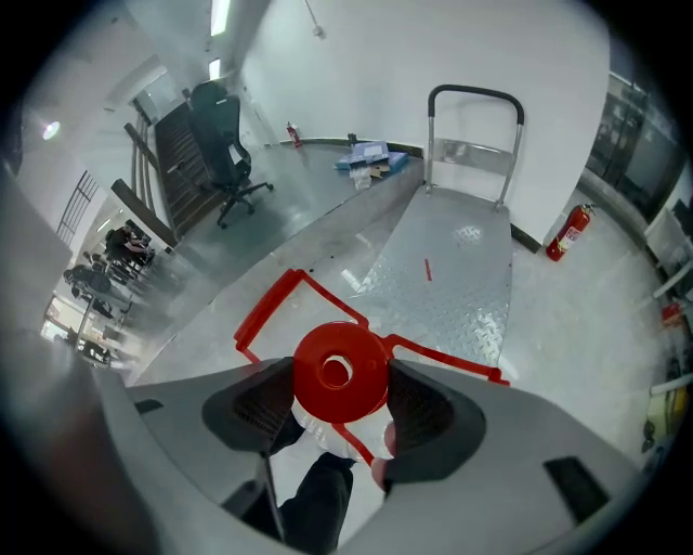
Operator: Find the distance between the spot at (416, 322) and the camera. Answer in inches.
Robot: 22.9
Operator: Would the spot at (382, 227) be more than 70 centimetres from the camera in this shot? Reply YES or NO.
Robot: YES
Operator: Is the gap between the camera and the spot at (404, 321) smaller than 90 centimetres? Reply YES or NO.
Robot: YES
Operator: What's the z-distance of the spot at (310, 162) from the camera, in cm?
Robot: 158.7
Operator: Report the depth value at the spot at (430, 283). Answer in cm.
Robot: 64.7
